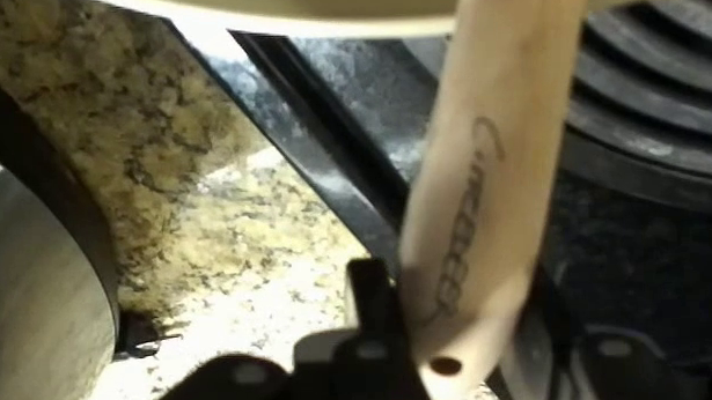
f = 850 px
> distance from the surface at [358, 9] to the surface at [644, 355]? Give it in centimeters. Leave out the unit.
7.1
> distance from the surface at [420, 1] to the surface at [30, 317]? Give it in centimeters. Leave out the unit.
22.5
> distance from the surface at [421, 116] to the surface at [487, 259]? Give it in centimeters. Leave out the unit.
10.9
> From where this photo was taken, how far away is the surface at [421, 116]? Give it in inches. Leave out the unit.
9.4
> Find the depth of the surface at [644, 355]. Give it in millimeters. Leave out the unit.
129
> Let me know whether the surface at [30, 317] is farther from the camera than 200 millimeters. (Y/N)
Y
